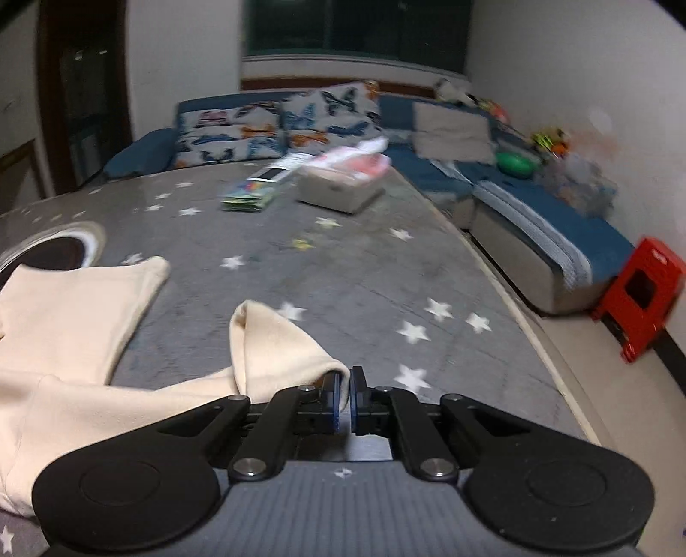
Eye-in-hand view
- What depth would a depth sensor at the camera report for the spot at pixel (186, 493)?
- 4.4 cm
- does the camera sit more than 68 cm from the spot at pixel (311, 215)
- no
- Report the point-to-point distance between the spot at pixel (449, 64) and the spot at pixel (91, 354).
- 333.7 cm
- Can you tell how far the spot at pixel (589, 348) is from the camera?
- 111.3 cm
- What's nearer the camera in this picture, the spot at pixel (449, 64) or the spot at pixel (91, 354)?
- the spot at pixel (91, 354)
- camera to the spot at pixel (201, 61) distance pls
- 148.3 cm
